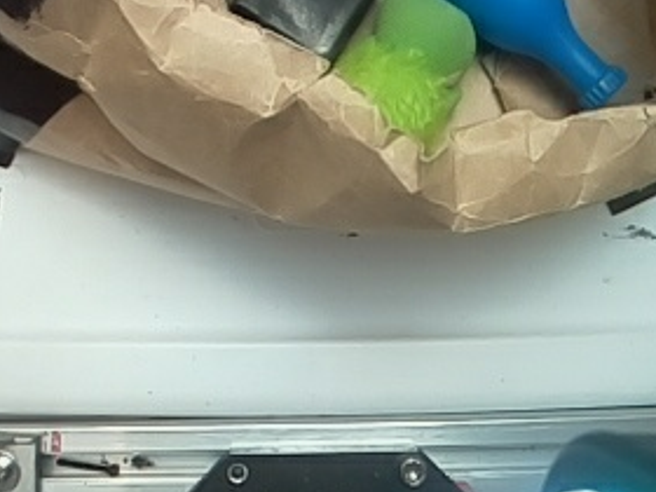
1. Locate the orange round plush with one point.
Not in the image
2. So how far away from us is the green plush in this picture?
25.9 centimetres
